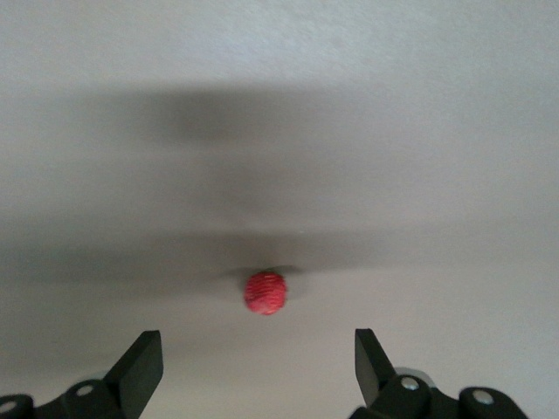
round red strawberry visible? Answer yes or no.

Yes

I'd like to know the distance between point <457, 197> and point <545, 130>. Report lengths in cm. Number only.

6.8

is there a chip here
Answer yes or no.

No

Let me know the depth of point <545, 65>. Report lengths in cm. Number only.

20.3

